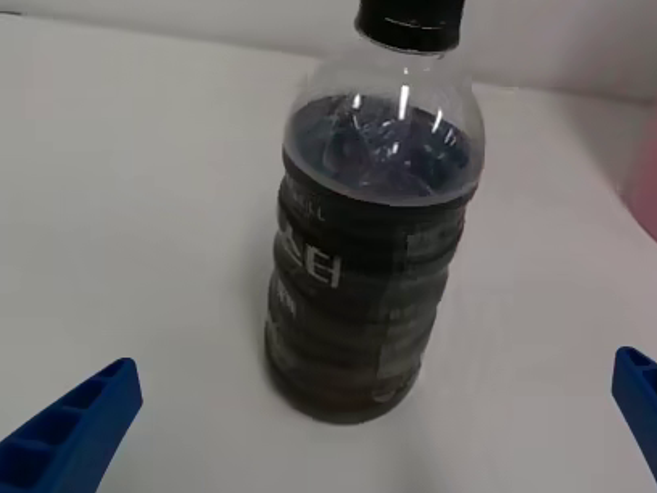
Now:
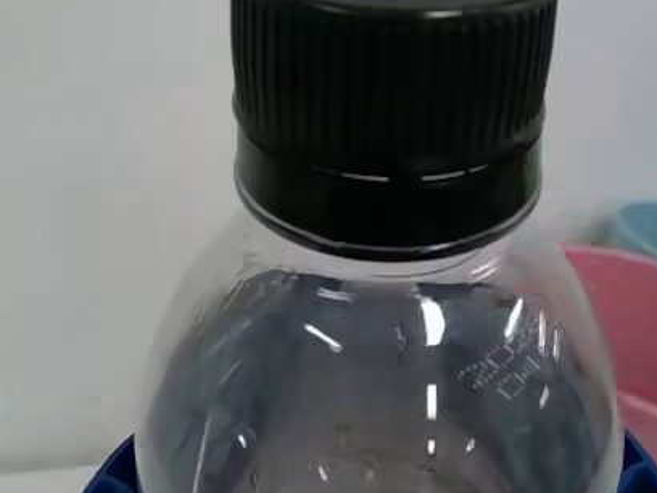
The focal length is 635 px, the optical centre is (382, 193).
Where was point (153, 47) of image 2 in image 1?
out of view
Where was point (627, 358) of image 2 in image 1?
out of view
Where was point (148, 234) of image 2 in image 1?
out of view
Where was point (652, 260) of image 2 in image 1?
out of view
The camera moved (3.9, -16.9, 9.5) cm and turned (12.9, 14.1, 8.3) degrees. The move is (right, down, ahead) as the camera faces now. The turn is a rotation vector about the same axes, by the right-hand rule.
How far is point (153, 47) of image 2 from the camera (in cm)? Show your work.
Same point in image 1: out of view, so can't triangulate
Estimated depth ≈ 36.6 cm
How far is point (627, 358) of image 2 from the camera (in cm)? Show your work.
Same point in image 1: out of view, so can't triangulate
Estimated depth ≈ 40.4 cm
